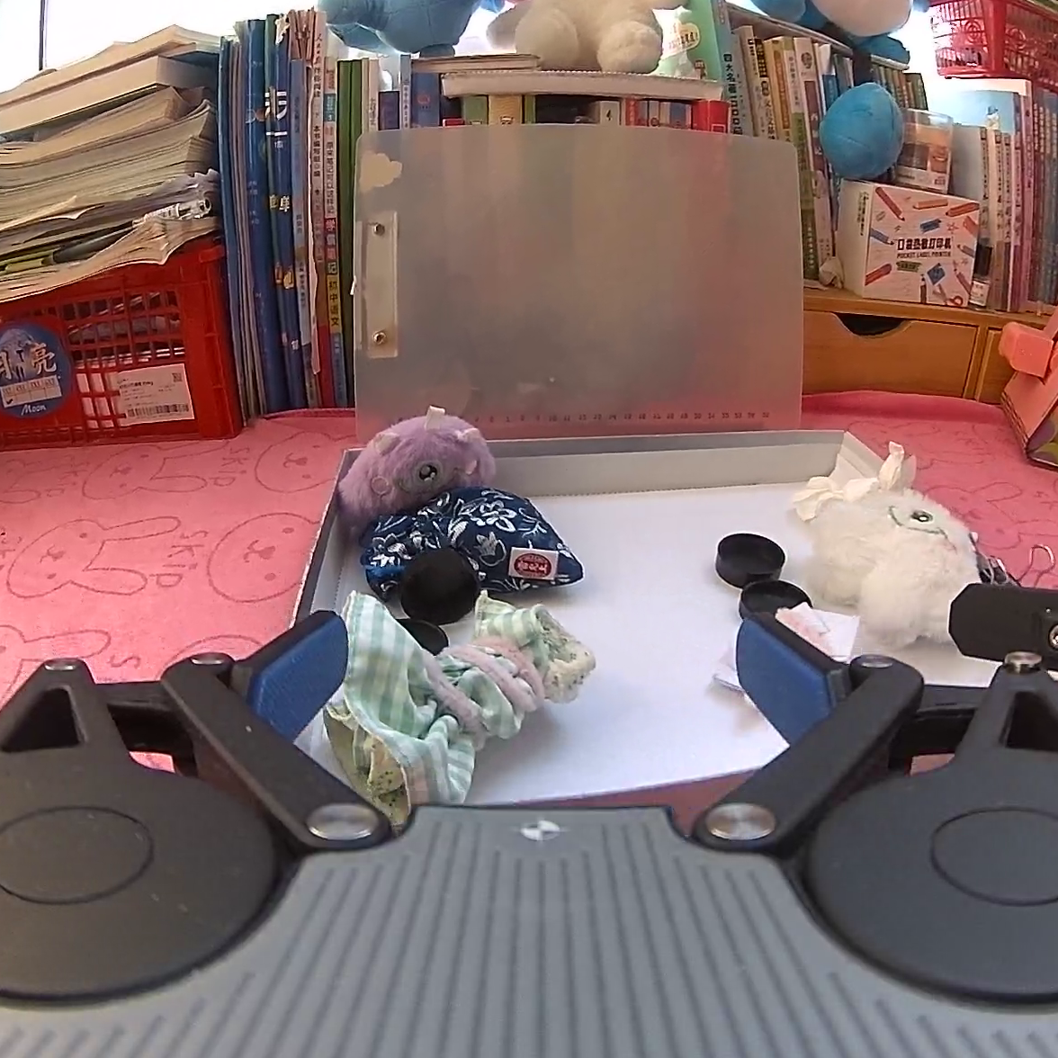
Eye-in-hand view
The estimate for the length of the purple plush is 7 cm.
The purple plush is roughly 4 cm across.
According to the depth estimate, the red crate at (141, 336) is 41 cm from the camera.
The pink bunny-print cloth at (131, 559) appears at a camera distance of 31 cm.
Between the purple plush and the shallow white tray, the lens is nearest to the purple plush.
